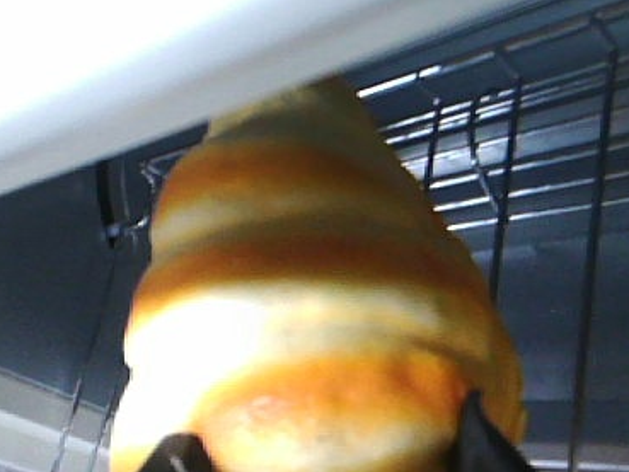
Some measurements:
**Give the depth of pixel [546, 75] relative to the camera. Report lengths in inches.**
10.0 in

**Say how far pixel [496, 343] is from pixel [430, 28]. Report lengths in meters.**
0.066 m

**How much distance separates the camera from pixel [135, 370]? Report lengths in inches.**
4.5 in

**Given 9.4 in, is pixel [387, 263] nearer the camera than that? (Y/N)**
Y

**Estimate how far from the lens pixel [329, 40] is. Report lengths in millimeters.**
63 mm

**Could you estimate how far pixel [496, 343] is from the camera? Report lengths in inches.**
4.6 in

